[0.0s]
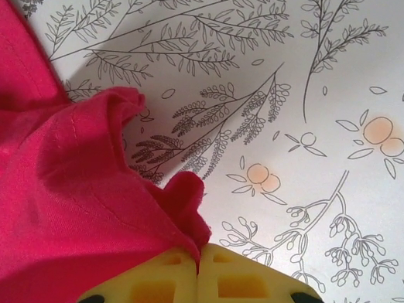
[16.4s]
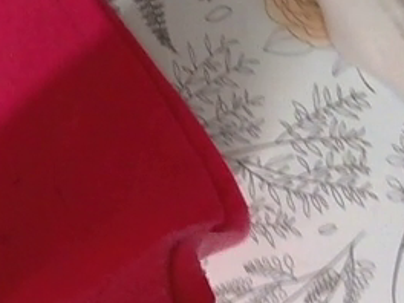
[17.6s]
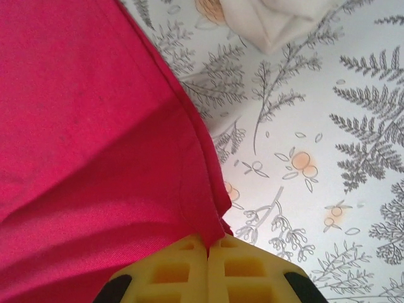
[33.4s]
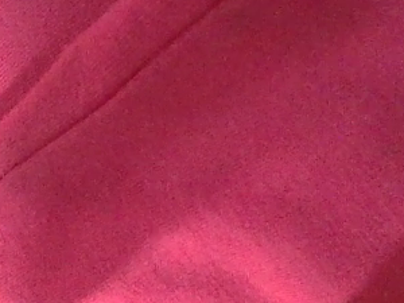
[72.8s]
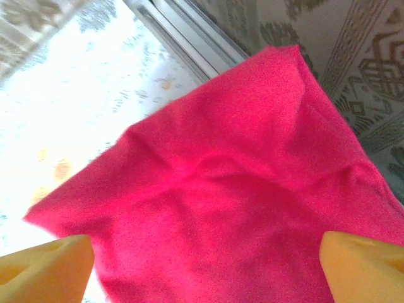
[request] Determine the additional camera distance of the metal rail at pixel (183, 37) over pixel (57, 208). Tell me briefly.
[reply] About 14.3 cm.
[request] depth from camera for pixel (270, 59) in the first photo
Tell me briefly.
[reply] Around 14.3 cm.
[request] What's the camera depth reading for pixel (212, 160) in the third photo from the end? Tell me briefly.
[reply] Roughly 17.9 cm from the viewpoint.
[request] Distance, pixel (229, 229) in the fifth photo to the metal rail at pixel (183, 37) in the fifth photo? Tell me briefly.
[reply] Straight line: 21.6 cm.
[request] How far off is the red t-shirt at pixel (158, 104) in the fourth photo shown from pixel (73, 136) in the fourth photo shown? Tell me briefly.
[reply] Estimated: 1.8 cm.
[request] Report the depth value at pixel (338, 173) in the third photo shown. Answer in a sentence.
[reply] Pixel (338, 173) in the third photo shown sits about 16.8 cm away.
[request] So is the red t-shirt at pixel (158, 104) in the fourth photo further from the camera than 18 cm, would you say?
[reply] nope
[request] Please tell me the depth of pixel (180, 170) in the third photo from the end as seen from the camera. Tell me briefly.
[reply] Roughly 18.0 cm.
